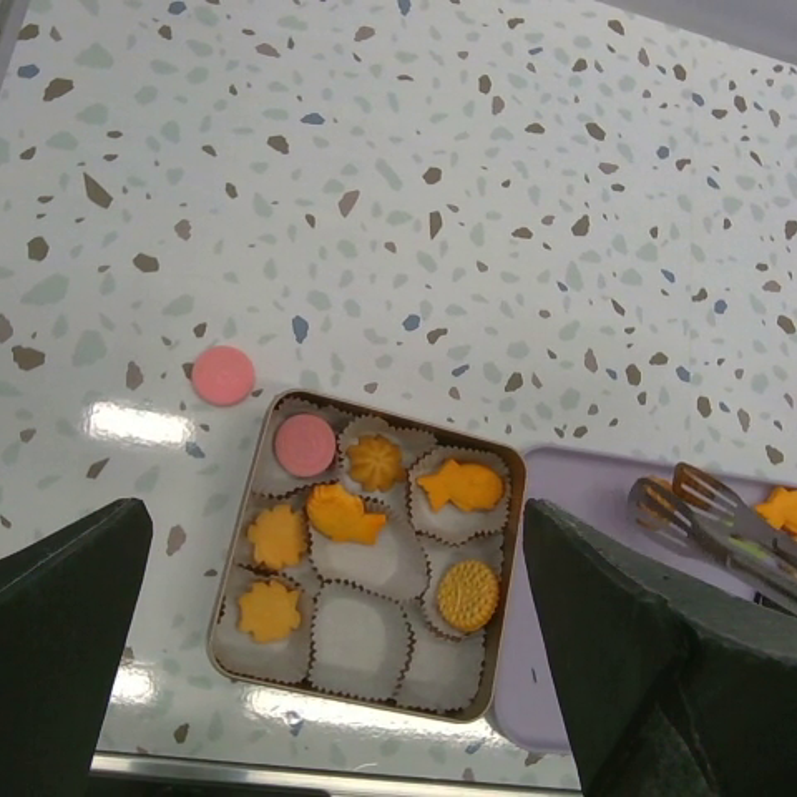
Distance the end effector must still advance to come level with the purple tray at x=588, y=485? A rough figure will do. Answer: 21 centimeters
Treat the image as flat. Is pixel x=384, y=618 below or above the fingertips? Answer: below
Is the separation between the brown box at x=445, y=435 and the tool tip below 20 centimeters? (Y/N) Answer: N
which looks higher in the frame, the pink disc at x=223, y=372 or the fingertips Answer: the pink disc at x=223, y=372
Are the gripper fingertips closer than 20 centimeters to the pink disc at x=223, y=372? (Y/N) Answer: N
